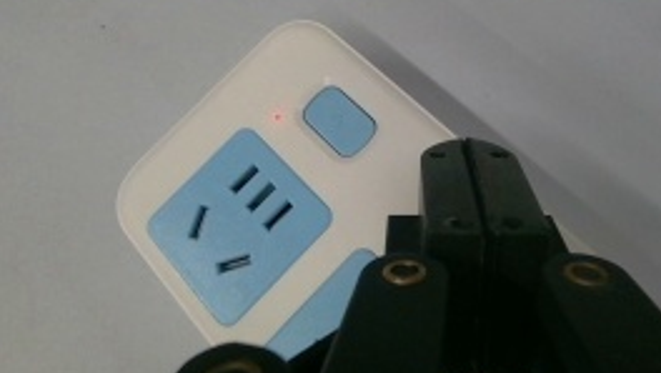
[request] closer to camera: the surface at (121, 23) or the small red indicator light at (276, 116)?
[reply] the small red indicator light at (276, 116)
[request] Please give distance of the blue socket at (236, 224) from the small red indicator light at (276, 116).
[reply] 27 mm
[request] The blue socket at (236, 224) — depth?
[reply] 129 mm
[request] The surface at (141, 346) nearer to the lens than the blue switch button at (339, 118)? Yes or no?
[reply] no
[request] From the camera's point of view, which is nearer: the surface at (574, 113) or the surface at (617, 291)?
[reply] the surface at (617, 291)
